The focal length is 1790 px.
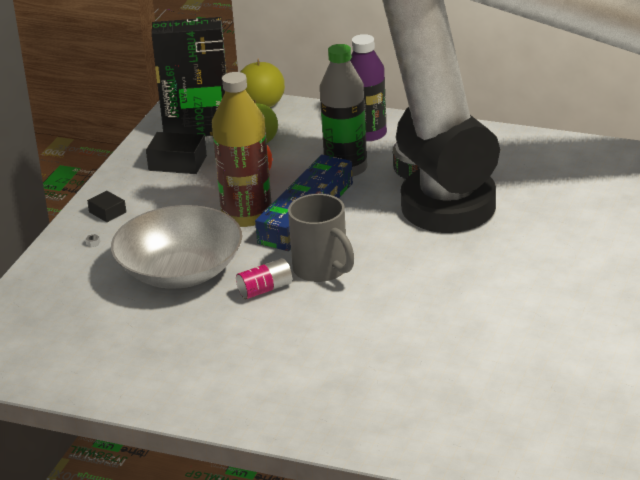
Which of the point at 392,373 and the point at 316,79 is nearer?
the point at 392,373

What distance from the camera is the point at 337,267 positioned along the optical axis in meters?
2.18

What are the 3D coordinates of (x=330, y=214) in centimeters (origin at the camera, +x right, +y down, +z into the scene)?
(1.3, -3.2, 221.6)

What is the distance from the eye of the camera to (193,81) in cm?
246.7

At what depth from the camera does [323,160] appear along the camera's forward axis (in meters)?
2.37

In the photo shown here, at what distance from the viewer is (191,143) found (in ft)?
7.98

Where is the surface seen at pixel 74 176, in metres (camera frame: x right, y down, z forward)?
(-0.532, -0.138, 3.888)

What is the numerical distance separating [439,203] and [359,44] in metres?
0.28

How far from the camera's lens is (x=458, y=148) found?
2.21 m

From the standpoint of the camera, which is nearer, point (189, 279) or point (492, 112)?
point (189, 279)

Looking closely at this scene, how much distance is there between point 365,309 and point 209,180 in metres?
0.38

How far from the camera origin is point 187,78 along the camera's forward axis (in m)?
2.46

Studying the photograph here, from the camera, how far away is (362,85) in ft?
7.71

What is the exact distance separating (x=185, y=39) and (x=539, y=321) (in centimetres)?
66.1

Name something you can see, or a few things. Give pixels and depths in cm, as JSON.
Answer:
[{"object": "mug", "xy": [319, 238], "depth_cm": 216.3}, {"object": "box", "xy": [307, 183], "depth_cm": 232.3}]

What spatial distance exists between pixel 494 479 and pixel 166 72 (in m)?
0.85

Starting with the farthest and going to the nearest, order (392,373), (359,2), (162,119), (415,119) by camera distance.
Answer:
(359,2), (162,119), (415,119), (392,373)

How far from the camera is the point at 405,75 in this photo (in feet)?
7.15
